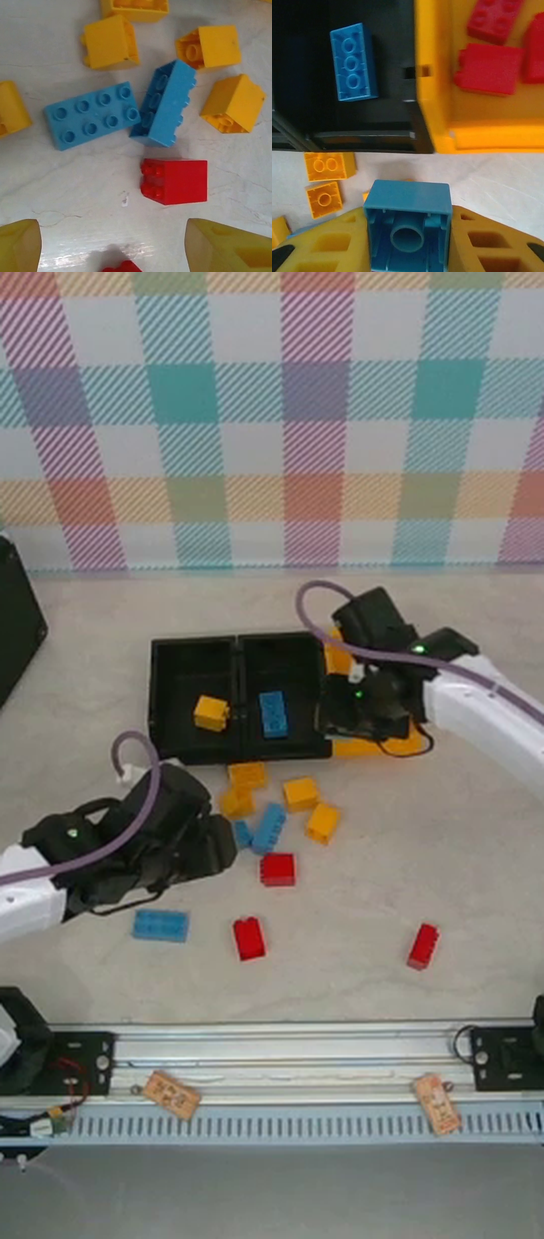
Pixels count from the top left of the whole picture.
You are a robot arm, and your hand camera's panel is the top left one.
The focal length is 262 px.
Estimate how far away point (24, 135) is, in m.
0.181
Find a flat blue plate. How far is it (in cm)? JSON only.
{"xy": [92, 115], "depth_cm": 17.8}
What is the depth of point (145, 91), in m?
0.216
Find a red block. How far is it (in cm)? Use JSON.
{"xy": [175, 180], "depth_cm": 18.8}
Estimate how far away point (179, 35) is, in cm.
22.9
